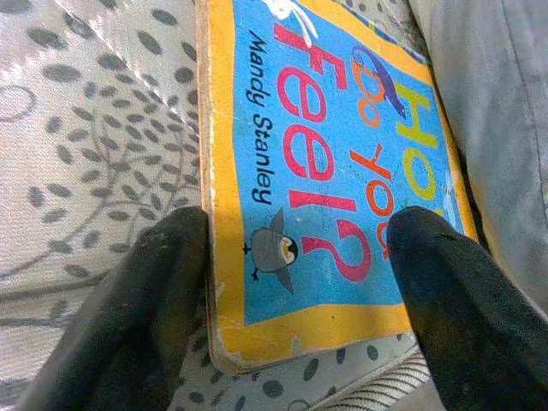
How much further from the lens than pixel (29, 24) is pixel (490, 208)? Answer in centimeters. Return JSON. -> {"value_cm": 11.7}
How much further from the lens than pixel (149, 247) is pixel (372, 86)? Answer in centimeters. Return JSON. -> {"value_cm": 8.8}
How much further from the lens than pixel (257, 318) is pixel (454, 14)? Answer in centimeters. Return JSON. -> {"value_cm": 11.1}
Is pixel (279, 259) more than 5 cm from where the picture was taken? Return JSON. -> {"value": true}
